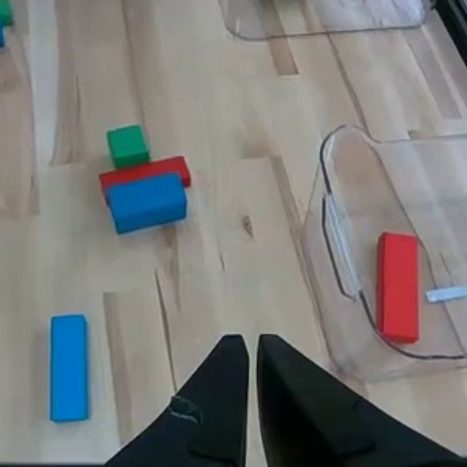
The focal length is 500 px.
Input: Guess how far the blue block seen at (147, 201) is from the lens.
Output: About 401 millimeters.
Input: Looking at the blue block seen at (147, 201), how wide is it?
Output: About 36 millimeters, judging by the image.
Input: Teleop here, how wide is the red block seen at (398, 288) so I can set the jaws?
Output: Approximately 33 millimeters.
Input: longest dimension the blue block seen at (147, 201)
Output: About 59 millimeters, I think.
